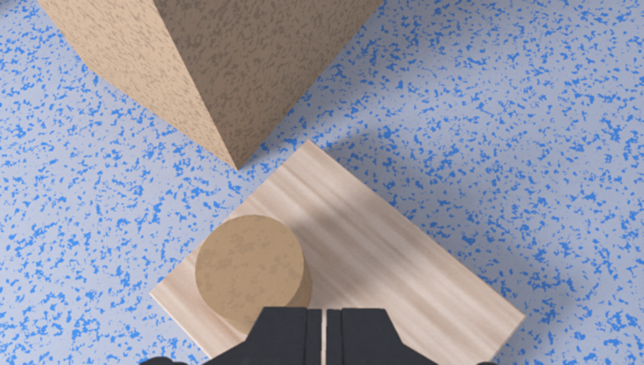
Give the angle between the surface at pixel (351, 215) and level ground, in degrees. about 0°
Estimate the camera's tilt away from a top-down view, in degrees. about 24°
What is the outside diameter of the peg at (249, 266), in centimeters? about 3 centimeters
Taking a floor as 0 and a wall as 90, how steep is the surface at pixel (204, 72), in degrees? about 90°
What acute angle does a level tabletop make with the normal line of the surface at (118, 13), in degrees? about 0°
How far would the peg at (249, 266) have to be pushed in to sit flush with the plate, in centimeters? about 2 centimeters
